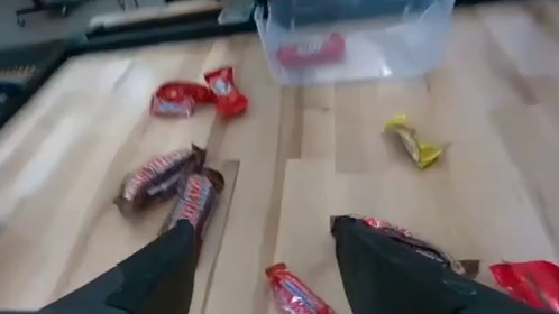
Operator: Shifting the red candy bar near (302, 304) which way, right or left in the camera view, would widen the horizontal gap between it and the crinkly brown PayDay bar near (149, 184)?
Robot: right
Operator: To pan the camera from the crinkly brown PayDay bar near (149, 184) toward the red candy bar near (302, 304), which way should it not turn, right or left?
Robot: left
